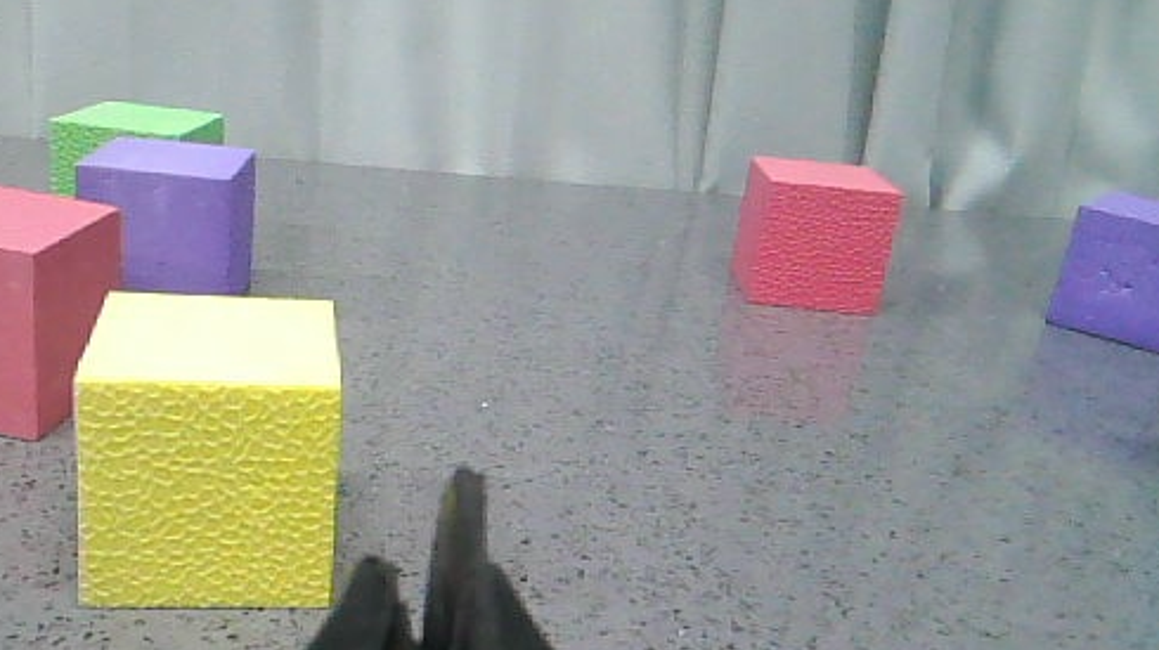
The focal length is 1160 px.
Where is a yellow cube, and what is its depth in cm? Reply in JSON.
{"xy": [209, 398], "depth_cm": 26.3}
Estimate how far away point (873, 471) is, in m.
0.393
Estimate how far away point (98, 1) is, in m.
0.734
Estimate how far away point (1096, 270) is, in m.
0.552
